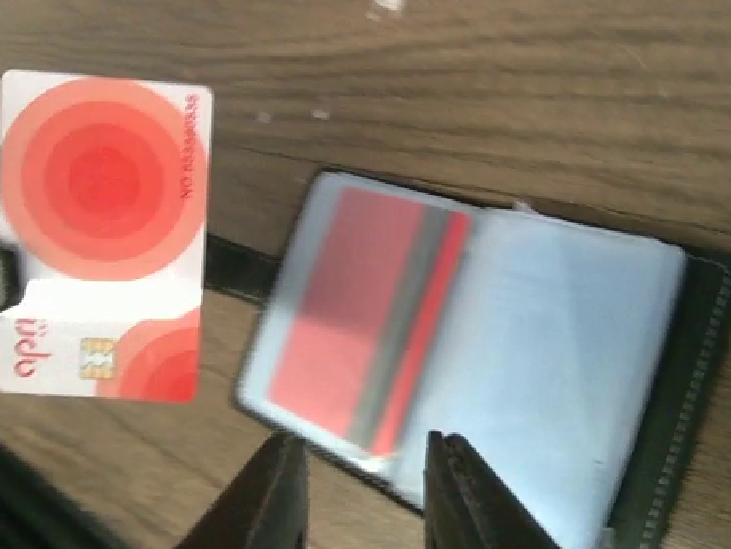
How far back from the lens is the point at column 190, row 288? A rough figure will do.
168 mm
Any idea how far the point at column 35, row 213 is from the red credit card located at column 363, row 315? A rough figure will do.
109 mm
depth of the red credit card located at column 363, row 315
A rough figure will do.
221 mm
